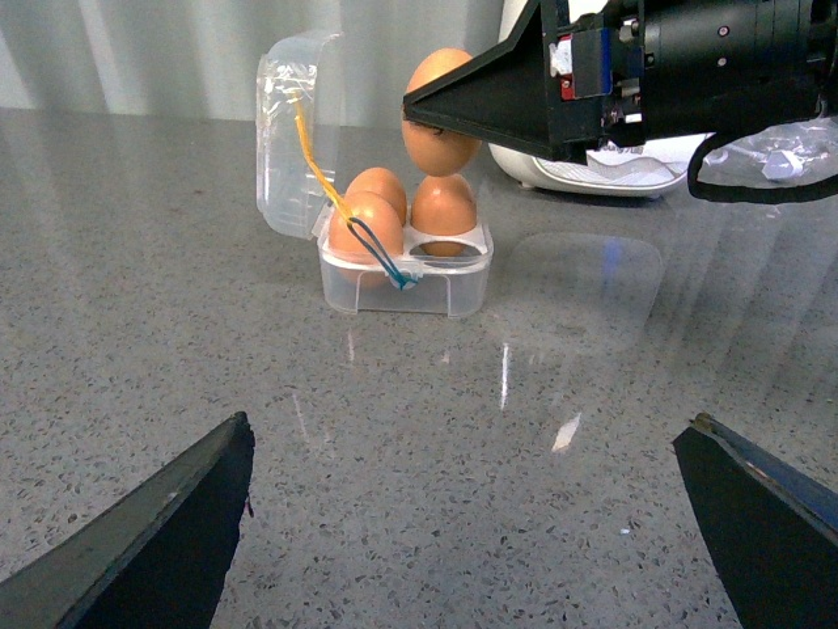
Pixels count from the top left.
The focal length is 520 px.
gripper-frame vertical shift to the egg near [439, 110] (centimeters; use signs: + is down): -3
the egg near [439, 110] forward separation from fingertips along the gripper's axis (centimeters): 18
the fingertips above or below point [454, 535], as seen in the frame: above
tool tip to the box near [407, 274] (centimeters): 18
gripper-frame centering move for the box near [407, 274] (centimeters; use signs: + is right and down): (-1, 5)
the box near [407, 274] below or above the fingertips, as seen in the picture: above
